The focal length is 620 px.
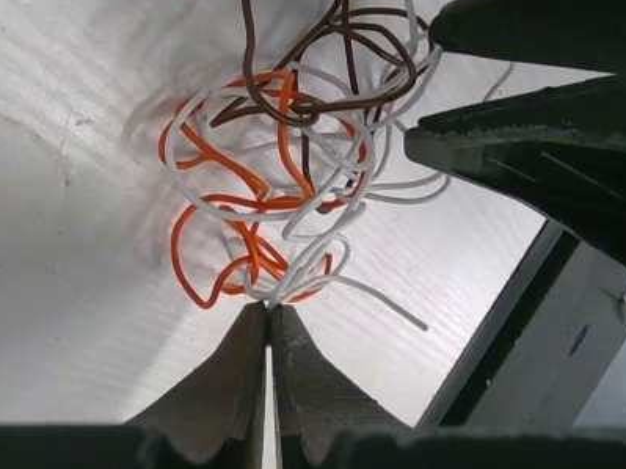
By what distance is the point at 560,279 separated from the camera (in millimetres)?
323

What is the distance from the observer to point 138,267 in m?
0.156

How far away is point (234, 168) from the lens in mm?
156

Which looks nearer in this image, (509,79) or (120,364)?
(120,364)

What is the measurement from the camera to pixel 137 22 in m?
0.133

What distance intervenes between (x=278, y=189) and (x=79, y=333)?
2.64 inches

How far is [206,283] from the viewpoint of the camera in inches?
6.80

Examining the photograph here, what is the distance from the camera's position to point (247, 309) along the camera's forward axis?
0.138 m

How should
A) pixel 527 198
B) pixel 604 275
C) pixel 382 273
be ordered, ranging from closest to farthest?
pixel 527 198
pixel 382 273
pixel 604 275

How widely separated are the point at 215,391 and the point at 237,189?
8.7 cm

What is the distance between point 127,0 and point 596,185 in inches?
4.02

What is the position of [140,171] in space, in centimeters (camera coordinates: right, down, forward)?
(-4.2, -1.5, 14.7)

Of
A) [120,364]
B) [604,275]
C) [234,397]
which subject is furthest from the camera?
[604,275]

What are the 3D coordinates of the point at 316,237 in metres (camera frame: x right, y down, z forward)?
(0.001, 0.001, 0.184)

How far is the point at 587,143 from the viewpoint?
0.349 ft

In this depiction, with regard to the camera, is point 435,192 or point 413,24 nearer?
point 413,24

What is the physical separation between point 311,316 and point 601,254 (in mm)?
205

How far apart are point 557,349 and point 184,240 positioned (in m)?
0.259

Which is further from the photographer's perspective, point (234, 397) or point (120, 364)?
point (120, 364)

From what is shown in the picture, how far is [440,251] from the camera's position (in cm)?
24.2

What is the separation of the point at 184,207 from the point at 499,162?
7.8cm

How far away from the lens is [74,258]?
0.143 meters

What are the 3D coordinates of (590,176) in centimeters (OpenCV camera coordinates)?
(5.2, -1.1, 11.8)
